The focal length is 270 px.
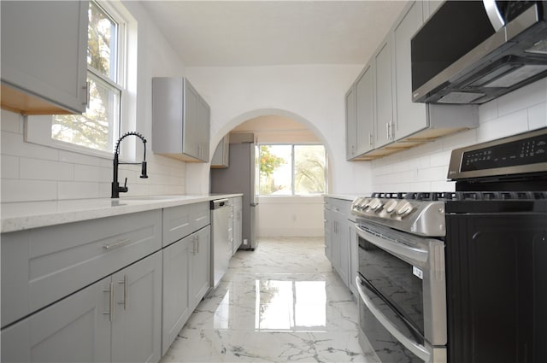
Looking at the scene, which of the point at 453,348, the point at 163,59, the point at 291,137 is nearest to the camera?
the point at 453,348

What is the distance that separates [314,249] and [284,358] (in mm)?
3042

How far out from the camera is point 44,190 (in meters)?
1.47

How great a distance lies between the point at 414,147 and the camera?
8.29ft

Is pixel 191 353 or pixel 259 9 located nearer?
pixel 191 353

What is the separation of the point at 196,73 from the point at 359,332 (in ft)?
11.9

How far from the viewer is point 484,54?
1096 millimetres

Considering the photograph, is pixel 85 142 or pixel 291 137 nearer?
pixel 85 142

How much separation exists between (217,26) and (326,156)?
378cm

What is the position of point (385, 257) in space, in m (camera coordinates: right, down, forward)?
(0.53, 0.36, 1.29)

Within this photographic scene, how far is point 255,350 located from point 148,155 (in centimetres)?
202

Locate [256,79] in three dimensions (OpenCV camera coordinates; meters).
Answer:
(-0.23, -1.42, 3.82)

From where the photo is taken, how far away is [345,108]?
12.2 feet

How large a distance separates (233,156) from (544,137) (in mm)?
4109

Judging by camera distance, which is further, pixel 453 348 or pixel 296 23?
pixel 296 23

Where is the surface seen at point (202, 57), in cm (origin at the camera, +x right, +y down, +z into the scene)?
(-92, -161, 356)

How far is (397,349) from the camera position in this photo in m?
1.14

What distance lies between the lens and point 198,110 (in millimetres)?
3301

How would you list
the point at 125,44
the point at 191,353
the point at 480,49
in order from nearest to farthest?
the point at 480,49 < the point at 191,353 < the point at 125,44

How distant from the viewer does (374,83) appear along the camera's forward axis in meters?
2.58

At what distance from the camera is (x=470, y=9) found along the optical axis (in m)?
1.27

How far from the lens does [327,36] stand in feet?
10.1

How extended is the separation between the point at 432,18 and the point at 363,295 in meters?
1.60
